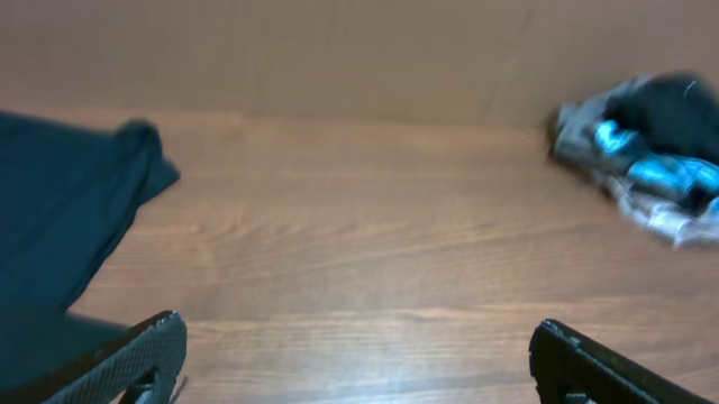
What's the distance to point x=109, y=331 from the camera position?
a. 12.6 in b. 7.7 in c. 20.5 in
a. 12.6 in
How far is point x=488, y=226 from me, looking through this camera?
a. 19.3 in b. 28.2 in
a. 19.3 in
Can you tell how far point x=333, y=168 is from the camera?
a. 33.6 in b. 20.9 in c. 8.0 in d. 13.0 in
b. 20.9 in
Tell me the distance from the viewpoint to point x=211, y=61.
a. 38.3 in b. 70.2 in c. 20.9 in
c. 20.9 in
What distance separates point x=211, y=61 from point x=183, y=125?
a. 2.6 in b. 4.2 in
b. 4.2 in
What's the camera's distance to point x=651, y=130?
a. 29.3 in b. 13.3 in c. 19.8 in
c. 19.8 in
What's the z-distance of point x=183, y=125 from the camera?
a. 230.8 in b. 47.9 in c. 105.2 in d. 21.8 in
d. 21.8 in
